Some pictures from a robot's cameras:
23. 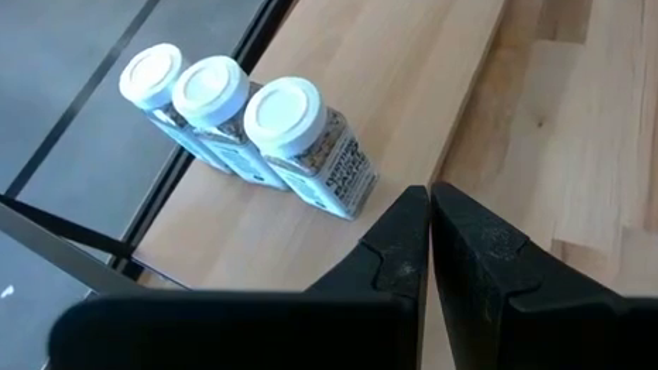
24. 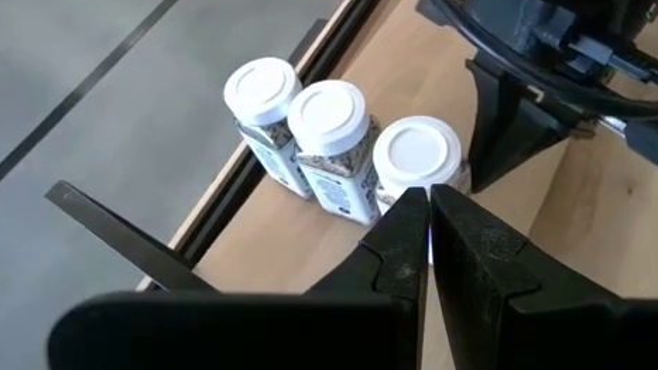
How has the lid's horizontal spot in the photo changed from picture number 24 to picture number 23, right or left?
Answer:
Left.
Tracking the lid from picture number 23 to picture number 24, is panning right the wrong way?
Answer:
No.
